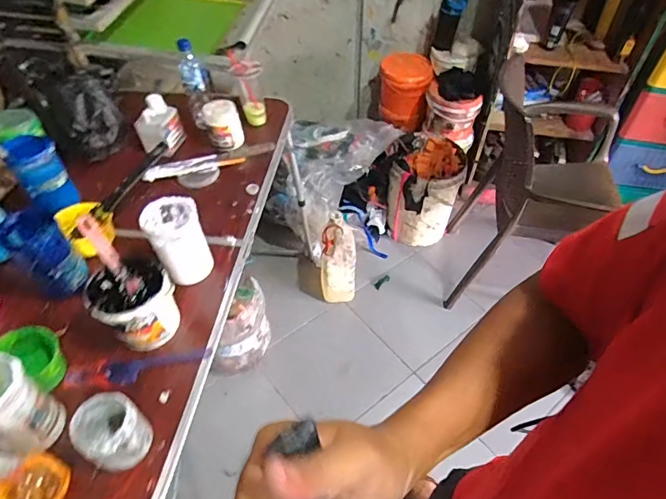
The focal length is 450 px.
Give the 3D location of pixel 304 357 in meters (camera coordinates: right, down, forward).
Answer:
(-0.099, 0.392, 1.626)

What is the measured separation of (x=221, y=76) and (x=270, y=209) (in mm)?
529

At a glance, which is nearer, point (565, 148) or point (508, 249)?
point (508, 249)

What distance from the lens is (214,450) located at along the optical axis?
1373 mm

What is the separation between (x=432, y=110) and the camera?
6.177ft

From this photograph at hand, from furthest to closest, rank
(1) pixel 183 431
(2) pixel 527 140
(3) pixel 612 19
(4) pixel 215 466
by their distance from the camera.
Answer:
(2) pixel 527 140 → (3) pixel 612 19 → (4) pixel 215 466 → (1) pixel 183 431

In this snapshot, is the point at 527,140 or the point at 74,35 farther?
the point at 527,140

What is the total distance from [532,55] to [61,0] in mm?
1467

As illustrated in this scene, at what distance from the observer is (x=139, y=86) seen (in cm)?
203.1

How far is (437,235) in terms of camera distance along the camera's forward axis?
1.909 meters

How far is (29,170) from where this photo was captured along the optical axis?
1.010 meters

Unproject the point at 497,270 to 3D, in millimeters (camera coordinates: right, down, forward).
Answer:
(629, 81, 1668)

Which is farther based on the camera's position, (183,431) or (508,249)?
(508,249)

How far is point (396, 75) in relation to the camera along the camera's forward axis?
189.9cm

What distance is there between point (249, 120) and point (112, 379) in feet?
2.561

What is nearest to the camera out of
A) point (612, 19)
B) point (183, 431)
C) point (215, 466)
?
point (183, 431)

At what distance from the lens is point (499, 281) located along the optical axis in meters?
1.681

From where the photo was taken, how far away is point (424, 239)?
1.908 metres

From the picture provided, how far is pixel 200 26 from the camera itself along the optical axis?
5.877ft

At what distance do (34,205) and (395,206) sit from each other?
3.984 ft

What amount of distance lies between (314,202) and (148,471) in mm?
1104

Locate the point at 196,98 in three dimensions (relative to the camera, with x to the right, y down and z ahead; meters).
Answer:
(-0.349, -0.389, 1.263)

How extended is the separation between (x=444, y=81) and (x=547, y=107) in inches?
19.82
